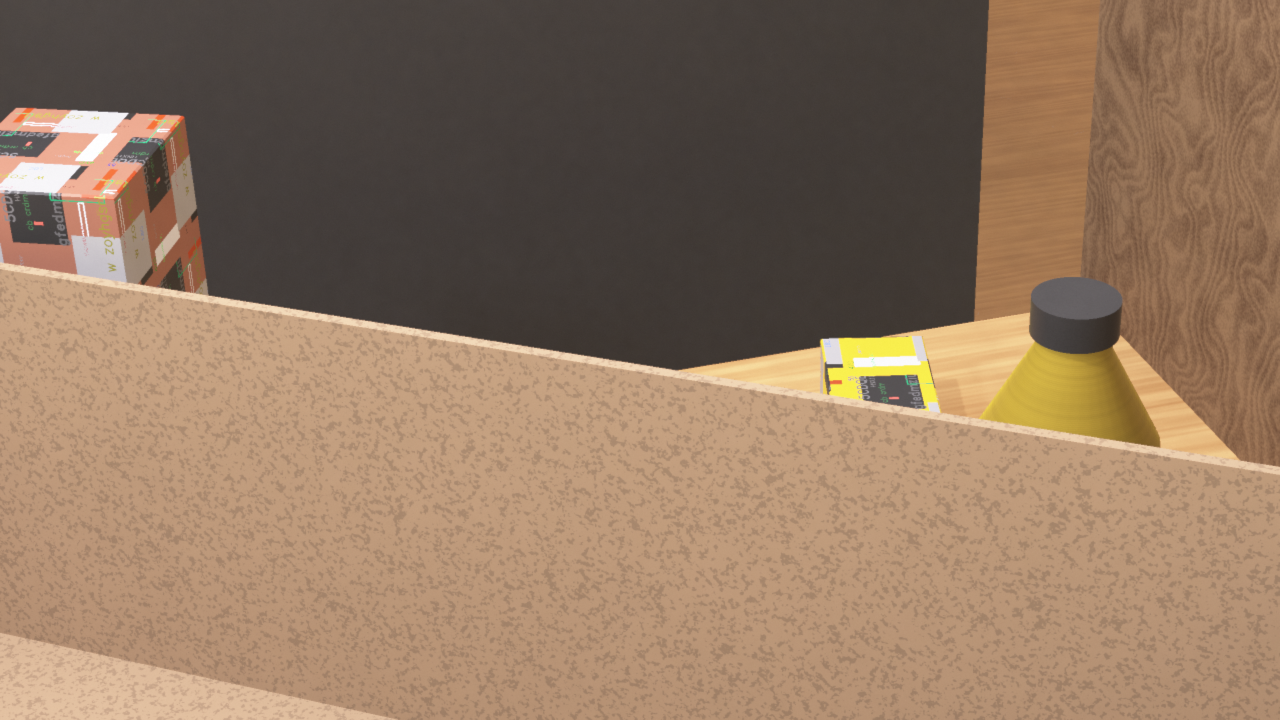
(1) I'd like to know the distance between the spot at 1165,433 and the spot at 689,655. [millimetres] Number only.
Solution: 323
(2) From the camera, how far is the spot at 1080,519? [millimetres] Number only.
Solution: 730
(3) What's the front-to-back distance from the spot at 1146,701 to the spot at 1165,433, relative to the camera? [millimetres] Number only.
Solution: 289
